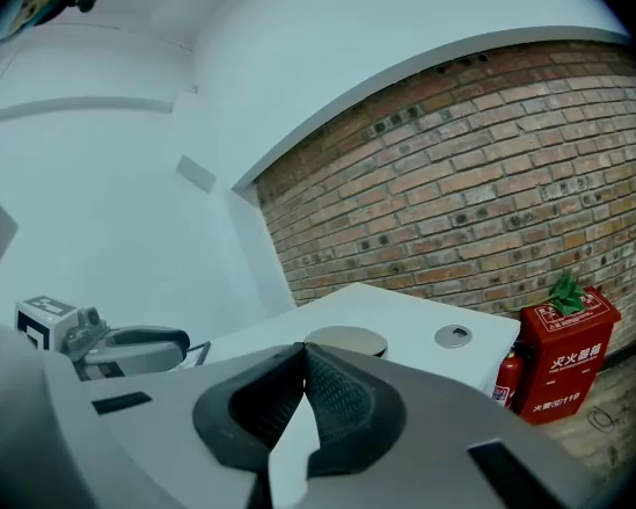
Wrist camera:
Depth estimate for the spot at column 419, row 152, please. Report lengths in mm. 528 millimeters
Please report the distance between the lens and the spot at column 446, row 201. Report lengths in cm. 52.6 centimeters
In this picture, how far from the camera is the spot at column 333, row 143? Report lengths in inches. 26.6 inches
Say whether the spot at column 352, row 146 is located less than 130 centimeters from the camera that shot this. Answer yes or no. Yes
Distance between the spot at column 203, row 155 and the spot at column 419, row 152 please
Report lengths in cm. 104.9 centimeters
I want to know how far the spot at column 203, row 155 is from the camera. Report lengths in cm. 78.4 centimeters
